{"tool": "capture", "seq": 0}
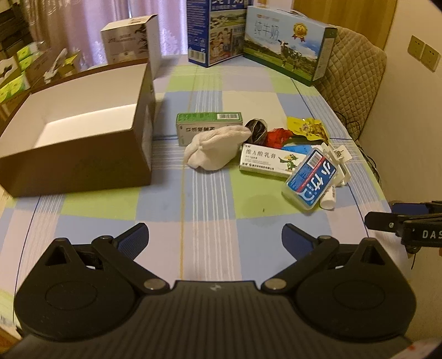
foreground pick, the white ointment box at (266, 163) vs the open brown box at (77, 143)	The open brown box.
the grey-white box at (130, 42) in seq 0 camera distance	412 millimetres.
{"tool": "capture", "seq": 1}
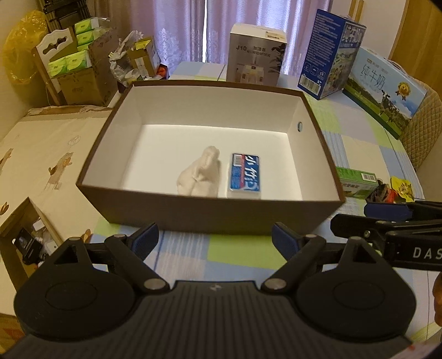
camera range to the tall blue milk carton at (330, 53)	418 millimetres.
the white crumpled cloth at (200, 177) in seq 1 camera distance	293 millimetres.
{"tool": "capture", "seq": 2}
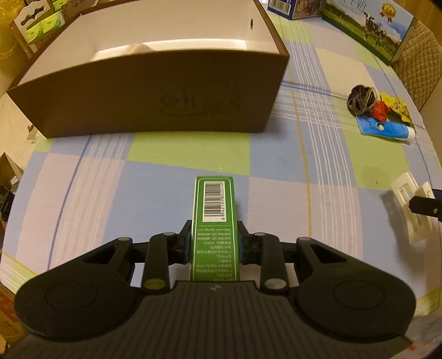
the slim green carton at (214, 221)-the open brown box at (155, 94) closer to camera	The slim green carton.
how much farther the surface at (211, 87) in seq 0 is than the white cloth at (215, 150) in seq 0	192 millimetres.
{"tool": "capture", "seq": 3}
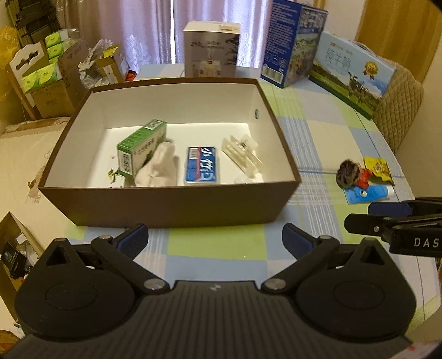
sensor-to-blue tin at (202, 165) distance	333 millimetres.
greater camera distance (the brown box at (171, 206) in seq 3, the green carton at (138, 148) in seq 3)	The green carton.
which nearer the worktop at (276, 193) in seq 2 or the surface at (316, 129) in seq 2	The worktop at (276, 193) in seq 2.
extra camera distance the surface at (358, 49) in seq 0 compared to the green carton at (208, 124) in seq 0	215 millimetres.
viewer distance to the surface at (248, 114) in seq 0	428 millimetres.
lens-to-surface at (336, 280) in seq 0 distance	54 millimetres.
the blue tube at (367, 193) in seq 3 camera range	342 millimetres.
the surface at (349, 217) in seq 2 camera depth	200 millimetres.
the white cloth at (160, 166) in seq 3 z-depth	286 millimetres.
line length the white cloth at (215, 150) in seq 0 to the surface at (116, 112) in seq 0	283 millimetres.
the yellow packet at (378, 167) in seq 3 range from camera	378 millimetres.
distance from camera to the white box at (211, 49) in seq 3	416 millimetres.
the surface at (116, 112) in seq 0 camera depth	422 millimetres.
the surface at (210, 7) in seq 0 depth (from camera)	416 millimetres.
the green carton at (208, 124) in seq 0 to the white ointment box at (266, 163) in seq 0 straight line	114 millimetres.
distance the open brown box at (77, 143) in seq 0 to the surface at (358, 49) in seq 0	930 millimetres.
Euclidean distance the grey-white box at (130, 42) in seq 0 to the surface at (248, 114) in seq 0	357 millimetres.
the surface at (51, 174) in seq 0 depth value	245 millimetres.
